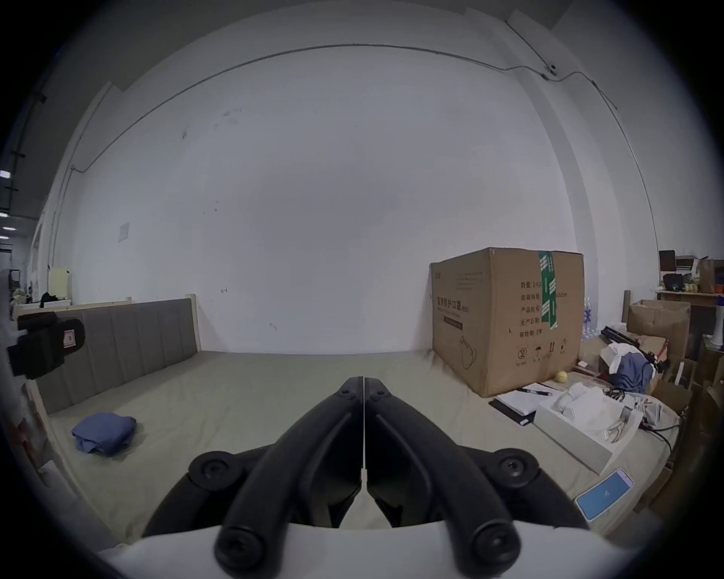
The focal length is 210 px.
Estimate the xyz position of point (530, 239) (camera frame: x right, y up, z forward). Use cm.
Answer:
(120.0, 36.1, 118.9)

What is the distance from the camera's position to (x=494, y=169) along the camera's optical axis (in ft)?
3.85

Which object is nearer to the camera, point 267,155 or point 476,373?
point 476,373

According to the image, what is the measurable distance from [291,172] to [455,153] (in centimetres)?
109.1

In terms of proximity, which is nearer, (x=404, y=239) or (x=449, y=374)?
(x=449, y=374)

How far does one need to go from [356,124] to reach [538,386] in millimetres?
1710

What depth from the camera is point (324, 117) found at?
115.8 cm

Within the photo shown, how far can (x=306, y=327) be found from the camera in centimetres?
119.5

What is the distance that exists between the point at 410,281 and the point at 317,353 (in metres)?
0.68

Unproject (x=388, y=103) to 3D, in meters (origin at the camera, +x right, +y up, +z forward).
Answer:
(0.197, 1.345, 1.157)

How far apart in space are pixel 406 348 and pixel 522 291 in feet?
2.50

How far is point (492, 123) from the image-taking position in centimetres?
115.6

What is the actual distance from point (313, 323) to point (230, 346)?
59.8cm

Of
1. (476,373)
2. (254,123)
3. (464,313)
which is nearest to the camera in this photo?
(476,373)

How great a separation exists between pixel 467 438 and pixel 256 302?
1.22m

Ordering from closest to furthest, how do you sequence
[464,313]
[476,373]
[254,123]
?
[476,373] → [464,313] → [254,123]

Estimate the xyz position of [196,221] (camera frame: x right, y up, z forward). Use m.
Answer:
(-1.156, 0.476, 1.162)

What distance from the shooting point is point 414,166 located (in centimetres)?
117.4

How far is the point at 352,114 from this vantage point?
1.16m

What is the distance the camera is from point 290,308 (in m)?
1.19

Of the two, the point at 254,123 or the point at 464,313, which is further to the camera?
the point at 254,123

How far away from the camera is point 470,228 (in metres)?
1.19

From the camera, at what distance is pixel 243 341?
1.19m
